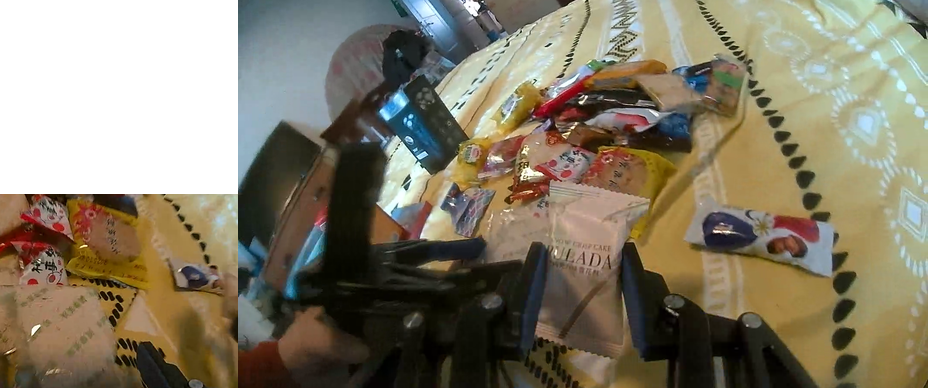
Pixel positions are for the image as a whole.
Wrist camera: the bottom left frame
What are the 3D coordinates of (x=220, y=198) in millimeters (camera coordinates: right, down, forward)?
(232, -191, 373)

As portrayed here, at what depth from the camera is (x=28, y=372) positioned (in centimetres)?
10.7

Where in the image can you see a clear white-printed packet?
[42, 327]

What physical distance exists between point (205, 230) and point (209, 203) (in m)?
0.09

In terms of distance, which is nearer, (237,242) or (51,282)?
(51,282)

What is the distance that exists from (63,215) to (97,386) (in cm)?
13.9

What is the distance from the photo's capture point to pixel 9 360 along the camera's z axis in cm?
11.2

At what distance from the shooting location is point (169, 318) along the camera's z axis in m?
0.20

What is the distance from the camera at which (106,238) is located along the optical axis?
7.05 inches

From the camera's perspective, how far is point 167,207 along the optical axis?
0.29 m

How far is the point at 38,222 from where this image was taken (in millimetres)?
135

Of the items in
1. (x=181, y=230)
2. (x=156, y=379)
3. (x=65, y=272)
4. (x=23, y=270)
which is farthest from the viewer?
(x=181, y=230)

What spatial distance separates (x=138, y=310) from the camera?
0.18m

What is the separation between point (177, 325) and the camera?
7.77 inches

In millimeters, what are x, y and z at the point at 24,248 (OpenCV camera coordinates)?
(-71, -33, 141)

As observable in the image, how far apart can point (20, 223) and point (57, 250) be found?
1.60 inches

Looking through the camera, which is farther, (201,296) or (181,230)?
(181,230)
